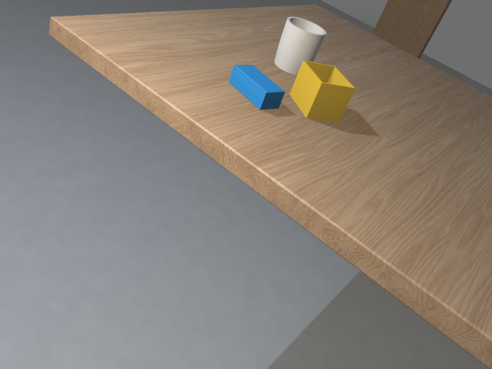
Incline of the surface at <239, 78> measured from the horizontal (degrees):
90
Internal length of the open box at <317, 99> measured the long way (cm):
6.3
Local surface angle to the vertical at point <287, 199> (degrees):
0
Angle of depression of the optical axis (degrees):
34
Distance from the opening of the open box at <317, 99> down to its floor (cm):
5.4
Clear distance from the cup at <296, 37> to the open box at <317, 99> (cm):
7.2
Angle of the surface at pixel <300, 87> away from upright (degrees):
0
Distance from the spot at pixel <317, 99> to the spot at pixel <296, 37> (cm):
15.4
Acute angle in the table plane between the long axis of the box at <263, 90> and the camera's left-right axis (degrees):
53
